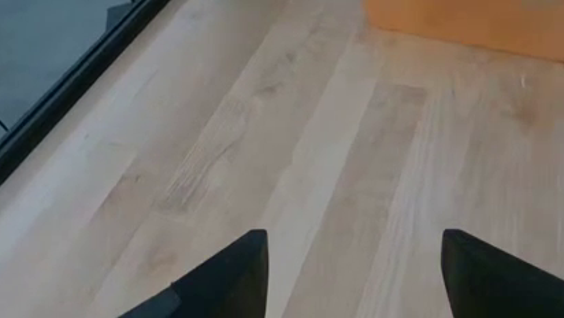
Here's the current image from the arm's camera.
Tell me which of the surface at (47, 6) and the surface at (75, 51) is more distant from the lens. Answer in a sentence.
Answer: In terms of distance to the camera, between the surface at (47, 6) and the surface at (75, 51) the larger belongs to the surface at (47, 6).
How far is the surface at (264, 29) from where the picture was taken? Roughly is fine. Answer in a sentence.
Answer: The camera sees the surface at (264, 29) at a depth of 50 centimetres.
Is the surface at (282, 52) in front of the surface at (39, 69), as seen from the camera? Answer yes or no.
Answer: Yes
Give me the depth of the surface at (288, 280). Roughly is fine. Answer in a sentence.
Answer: From the lens, the surface at (288, 280) is about 31 centimetres away.
